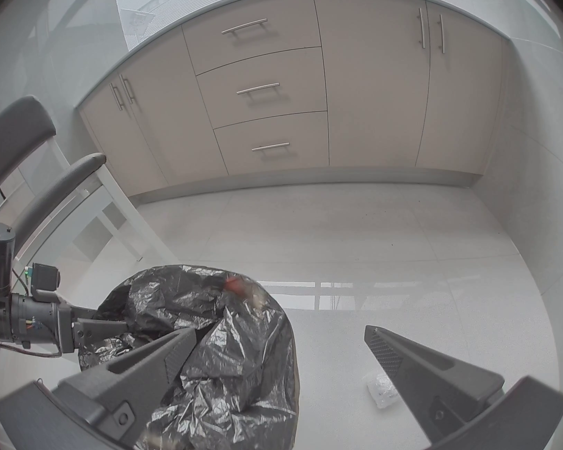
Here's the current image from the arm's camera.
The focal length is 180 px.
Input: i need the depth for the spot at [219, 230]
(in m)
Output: 0.705 meters.
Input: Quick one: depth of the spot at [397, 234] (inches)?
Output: 21.5 inches.
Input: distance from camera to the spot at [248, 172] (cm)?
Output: 78.8 centimeters.
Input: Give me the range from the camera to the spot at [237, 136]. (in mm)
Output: 679 millimeters.
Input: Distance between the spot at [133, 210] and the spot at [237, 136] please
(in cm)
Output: 50.3 centimeters.
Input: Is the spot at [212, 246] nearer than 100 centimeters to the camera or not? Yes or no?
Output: Yes.
